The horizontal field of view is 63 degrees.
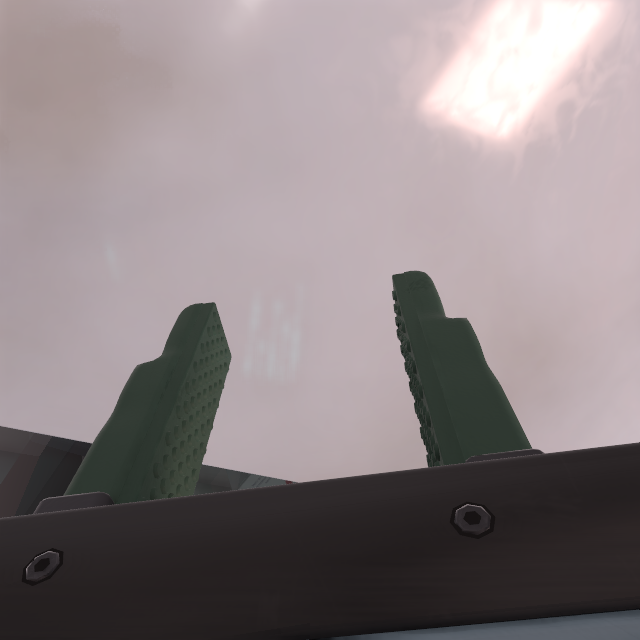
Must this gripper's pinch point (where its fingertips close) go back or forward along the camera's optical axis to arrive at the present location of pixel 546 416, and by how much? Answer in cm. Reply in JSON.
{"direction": "forward", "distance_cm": 45.6}

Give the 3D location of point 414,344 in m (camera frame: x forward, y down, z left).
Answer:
(0.113, 0.005, -0.021)

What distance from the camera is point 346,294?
14.76 inches

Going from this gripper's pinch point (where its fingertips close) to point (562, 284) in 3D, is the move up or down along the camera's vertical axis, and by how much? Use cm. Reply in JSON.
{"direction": "up", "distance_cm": 3.2}

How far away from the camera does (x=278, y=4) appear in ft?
0.837

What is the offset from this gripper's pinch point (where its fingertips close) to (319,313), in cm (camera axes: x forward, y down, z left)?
(22.1, -0.4, -0.3)

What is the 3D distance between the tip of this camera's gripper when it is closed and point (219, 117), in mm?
167

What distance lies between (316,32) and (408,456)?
398 mm

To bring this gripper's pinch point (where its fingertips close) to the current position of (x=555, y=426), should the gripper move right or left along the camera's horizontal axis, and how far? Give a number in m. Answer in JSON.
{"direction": "right", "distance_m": 0.292}

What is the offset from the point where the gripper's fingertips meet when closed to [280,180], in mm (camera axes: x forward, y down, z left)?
(153, -82, 20)

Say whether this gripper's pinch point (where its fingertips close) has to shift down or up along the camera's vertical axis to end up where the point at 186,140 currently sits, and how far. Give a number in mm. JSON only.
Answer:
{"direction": "up", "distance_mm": 93}

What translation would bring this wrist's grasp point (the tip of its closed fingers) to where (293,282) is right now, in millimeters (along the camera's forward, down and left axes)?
(196, -25, 14)

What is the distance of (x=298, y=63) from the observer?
27.4cm

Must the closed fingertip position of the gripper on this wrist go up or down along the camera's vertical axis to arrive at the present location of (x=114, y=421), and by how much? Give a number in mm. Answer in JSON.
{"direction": "down", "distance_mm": 22}

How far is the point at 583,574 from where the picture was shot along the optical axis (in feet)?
0.163

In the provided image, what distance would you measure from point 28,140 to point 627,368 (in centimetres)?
65.9

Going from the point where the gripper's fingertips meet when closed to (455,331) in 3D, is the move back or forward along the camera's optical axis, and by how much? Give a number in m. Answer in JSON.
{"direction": "back", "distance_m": 0.040}

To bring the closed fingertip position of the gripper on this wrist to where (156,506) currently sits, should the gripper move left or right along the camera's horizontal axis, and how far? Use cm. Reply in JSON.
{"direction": "left", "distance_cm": 1.8}

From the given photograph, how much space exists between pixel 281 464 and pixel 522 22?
1.211 ft

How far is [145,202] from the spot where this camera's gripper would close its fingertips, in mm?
168
